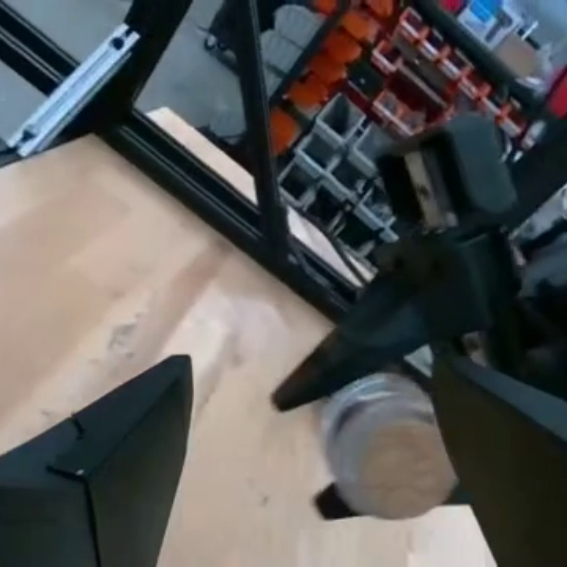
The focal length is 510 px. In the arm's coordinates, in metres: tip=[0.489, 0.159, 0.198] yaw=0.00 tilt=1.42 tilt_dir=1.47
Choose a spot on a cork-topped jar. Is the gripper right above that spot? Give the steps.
Cork-topped jar: at (386, 449)
Spot straight below the gripper: below the image
Error right in the image ≈ 0.047 m
Error up in the image ≈ 0.019 m
Image right, in the arm's axes = (cos(yaw), sin(yaw)) = (cos(0.00), sin(0.00)) = (1.000, 0.000)
Image up, in the arm's axes = (-sin(yaw), cos(yaw)) = (0.000, 1.000)
Move = error right * image right + error up * image up = 0.047 * (1.000, 0.000) + 0.019 * (0.000, 1.000) = (0.047, 0.019) m
Goal = tip + move = (0.489, 0.159) + (0.047, 0.019) = (0.536, 0.178) m
Distance to move = sqrt(0.047^2 + 0.019^2) = 0.051 m
Lined up (within 0.02 m)? 0.051 >= 0.02, so no
